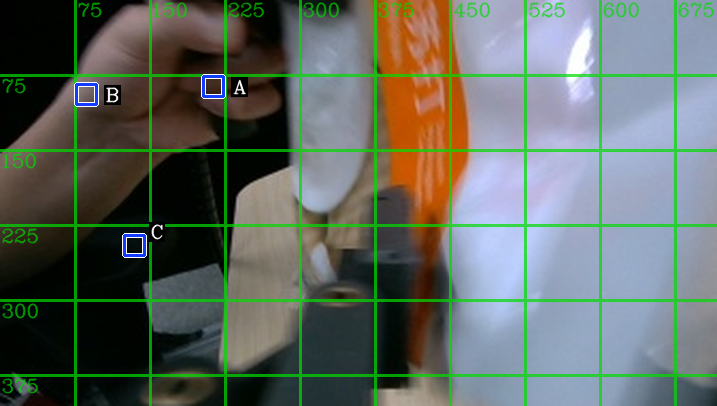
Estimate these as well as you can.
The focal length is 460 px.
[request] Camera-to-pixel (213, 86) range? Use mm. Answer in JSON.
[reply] {"estimate_mm": 231}
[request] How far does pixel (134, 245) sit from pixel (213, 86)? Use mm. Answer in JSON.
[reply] {"estimate_mm": 228}
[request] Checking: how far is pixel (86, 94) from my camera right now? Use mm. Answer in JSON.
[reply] {"estimate_mm": 248}
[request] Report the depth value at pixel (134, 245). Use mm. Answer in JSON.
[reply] {"estimate_mm": 402}
